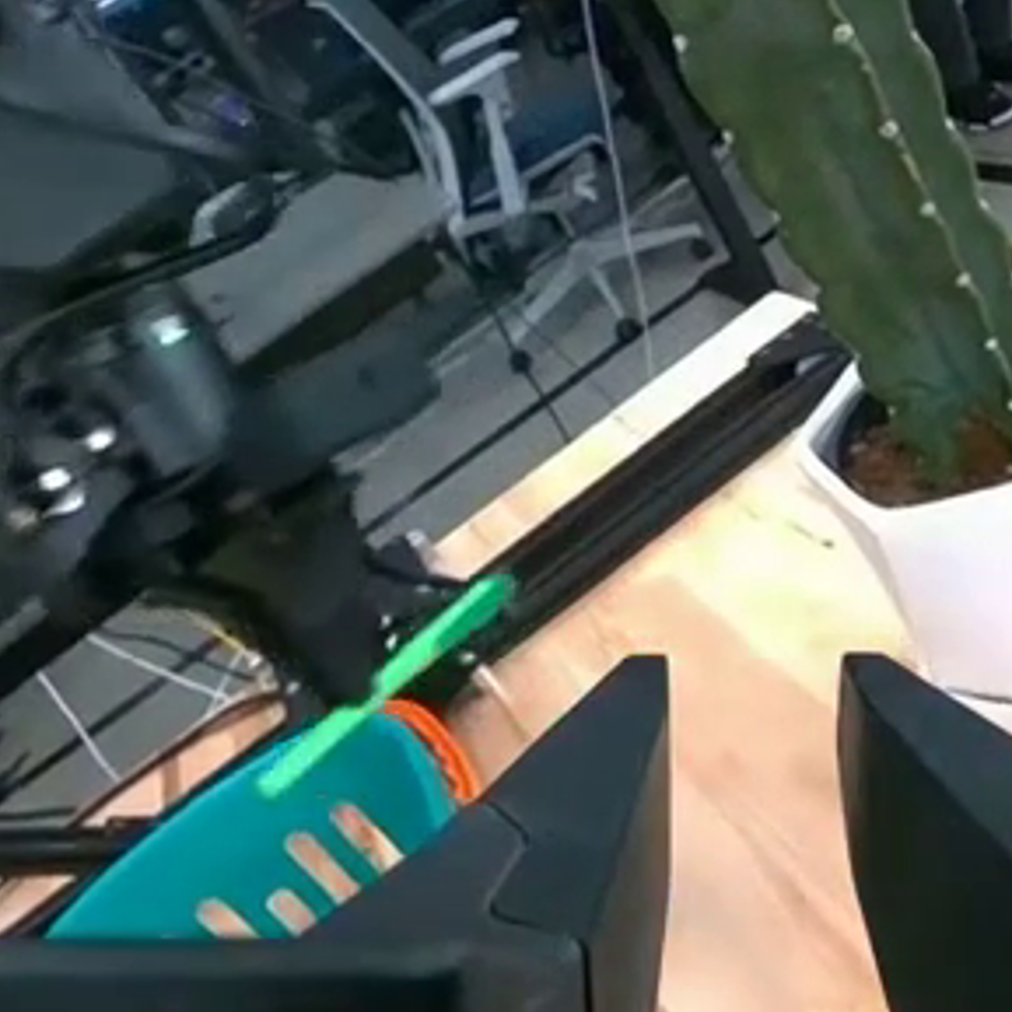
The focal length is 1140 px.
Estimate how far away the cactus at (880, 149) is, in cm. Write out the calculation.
Actual span ≈ 5.9 cm
Edges: (767, 198), (947, 121)
Span in the image = √((947 − 767)² + (198 − 121)²) = 196 px
Depth = focal length × actual span ÷ span in the image = 1140 × 5.9 ÷ 196 = 34.3 cm
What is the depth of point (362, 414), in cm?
36.1
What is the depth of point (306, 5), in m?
2.993
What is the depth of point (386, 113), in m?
3.135
